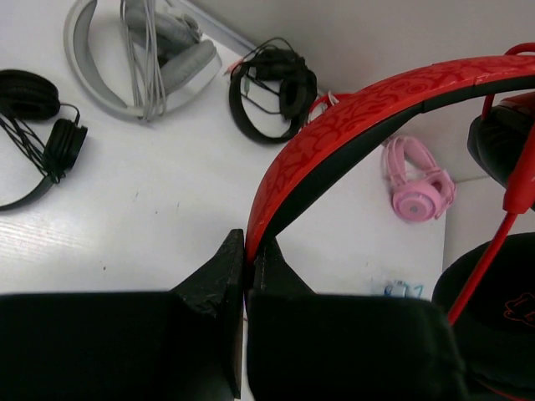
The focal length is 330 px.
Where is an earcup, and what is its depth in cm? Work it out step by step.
Position in the image: (180, 68)
Opposite edges: (163, 82), (214, 46)
Size in pixels = √((214 − 163)² + (82 − 46)²) = 62 px
Physical size ≈ 9.1 cm
Depth = focal length × physical size / size in pixels = 330 × 9.1 / 62 = 48.4 cm
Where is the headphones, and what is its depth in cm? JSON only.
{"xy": [422, 200], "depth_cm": 73.1}
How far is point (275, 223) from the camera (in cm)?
11.0
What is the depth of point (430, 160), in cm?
82.6
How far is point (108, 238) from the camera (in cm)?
45.9
